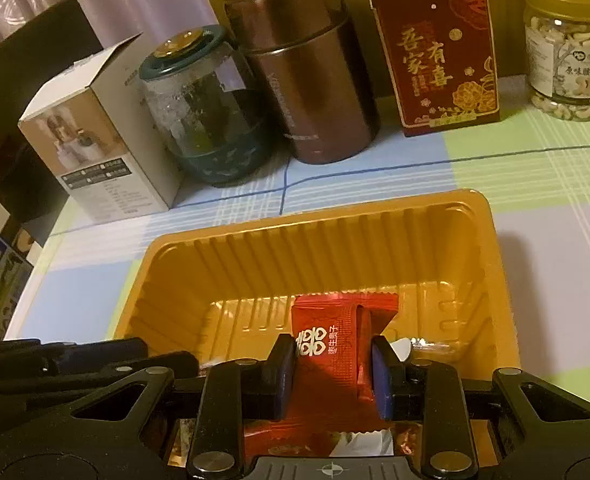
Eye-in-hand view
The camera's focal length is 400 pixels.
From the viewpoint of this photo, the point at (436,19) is 301 millimetres away.
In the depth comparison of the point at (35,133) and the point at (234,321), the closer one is the point at (234,321).
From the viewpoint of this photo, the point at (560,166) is 311 millimetres away.
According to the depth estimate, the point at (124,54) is 388 millimetres from the camera.
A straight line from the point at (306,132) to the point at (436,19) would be 170 millimetres long.
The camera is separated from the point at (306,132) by 399 millimetres.
